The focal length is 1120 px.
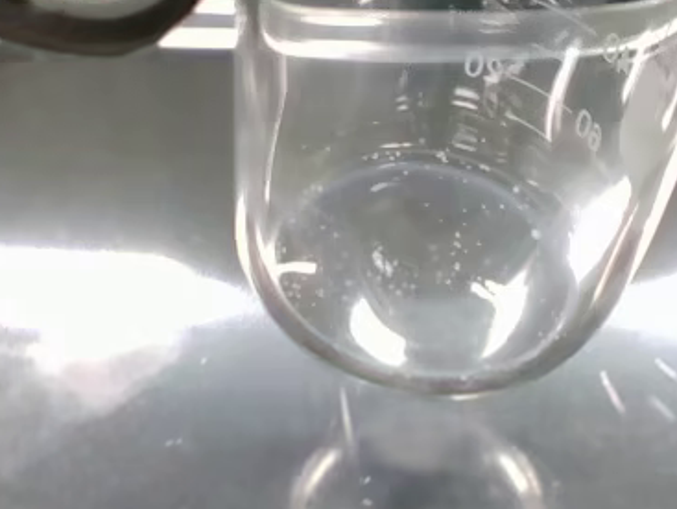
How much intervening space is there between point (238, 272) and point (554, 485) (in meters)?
0.065

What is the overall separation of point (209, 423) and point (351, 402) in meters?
0.023

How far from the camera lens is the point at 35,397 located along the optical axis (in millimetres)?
181

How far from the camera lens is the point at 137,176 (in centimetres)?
21.1

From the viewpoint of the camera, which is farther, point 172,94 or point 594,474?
point 172,94

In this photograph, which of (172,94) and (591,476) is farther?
(172,94)

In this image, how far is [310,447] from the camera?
174mm

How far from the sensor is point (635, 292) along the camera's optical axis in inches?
7.53

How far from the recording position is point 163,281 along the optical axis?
0.640ft

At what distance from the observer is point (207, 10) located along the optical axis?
0.237 m

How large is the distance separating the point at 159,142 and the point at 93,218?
0.070 ft

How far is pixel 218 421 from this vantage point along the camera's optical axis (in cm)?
17.7

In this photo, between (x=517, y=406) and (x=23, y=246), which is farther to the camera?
(x=23, y=246)

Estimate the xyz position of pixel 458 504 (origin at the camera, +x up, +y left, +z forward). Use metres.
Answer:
(-0.038, -0.018, 0.167)

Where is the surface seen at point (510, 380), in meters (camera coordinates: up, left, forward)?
(-0.020, -0.027, 0.173)

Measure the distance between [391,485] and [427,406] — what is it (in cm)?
1.5

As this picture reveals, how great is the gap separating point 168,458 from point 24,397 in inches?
1.04

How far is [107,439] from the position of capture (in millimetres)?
175

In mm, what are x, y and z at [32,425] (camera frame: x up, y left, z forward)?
(-27, 48, 177)

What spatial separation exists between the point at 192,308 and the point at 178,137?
0.041m

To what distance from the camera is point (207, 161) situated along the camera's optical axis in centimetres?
21.3
